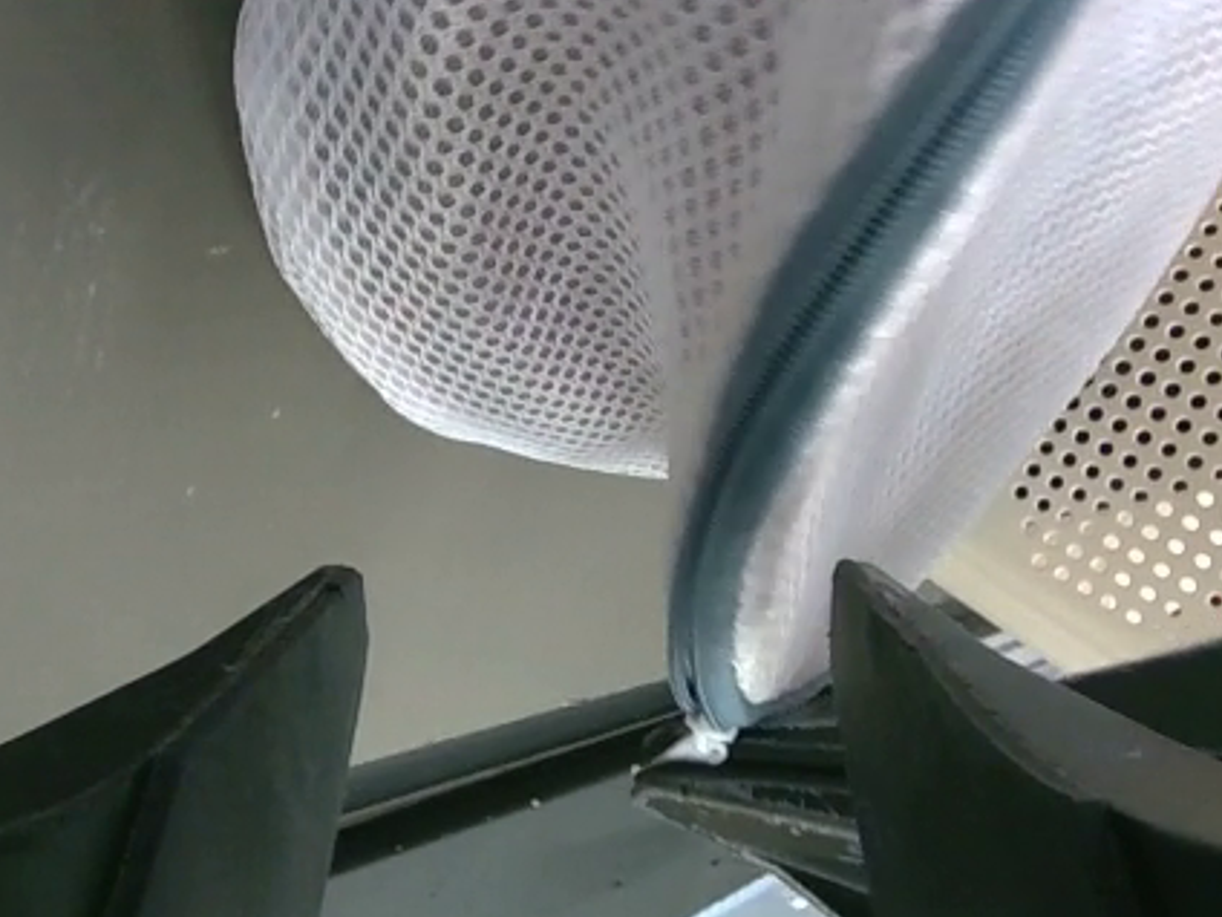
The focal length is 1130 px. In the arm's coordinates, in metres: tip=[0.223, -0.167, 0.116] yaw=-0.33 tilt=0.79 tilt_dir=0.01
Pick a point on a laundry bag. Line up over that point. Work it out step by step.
Laundry bag: pixel (572, 122)
Going straight down, the gripper lands at: (218, 312)
Error right in the picture ≈ 0.019 m
Error up in the picture ≈ 0.053 m
Picture right, in the arm's axes = (cos(yaw), sin(yaw)) = (cos(-0.33), sin(-0.33)) = (0.946, -0.324)
Picture up, in the arm's axes = (-sin(yaw), cos(yaw)) = (0.324, 0.946)
Move = error right * picture right + error up * picture up = 0.019 * (0.946, -0.324) + 0.053 * (0.324, 0.946) = (0.035, 0.044) m
Target = tip + move = (0.223, -0.167) + (0.035, 0.044) = (0.258, -0.123) m
Length of the move = sqrt(0.035^2 + 0.044^2) = 0.056 m
Lined up before moving (within 0.02 m)? 0.056 >= 0.02, so no
